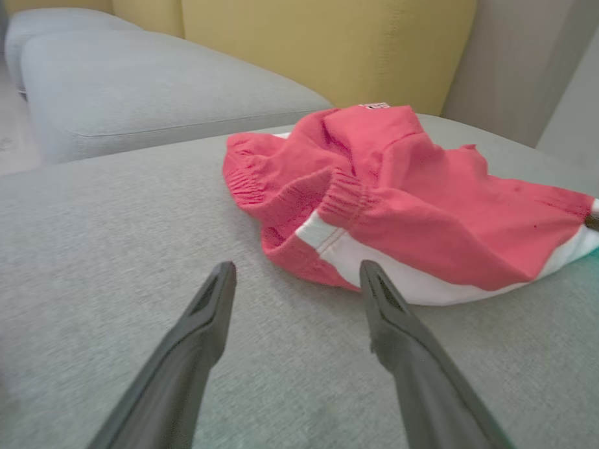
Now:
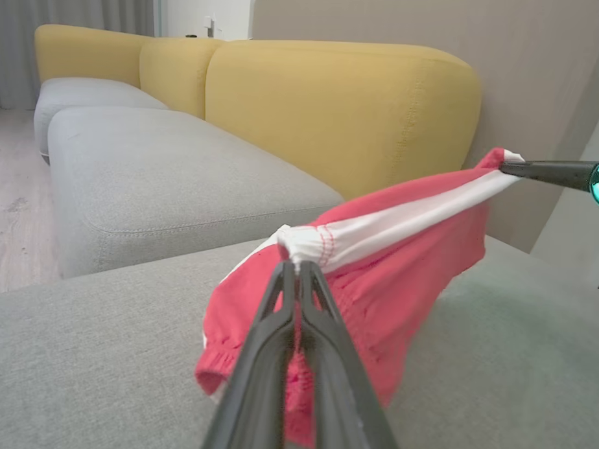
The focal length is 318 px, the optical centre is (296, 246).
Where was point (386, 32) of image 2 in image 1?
out of view
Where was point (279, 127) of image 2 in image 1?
[261, 36]
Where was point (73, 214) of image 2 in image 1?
[49, 125]
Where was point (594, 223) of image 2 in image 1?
[596, 122]
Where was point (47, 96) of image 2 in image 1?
[15, 28]
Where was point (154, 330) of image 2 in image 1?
[122, 187]
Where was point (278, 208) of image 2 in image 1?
[260, 111]
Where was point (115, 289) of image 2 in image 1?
[85, 165]
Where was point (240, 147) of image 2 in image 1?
[220, 58]
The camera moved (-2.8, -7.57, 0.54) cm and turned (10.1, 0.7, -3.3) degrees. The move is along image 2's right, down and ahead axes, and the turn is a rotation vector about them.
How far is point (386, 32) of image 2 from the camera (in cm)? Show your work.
In image 1: out of view, so can't triangulate
Estimated depth ≈ 99.6 cm
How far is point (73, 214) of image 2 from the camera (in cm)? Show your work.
In image 1: (49, 125)
Lens distortion: too large to triangulate
Estimated depth ≈ 52.2 cm
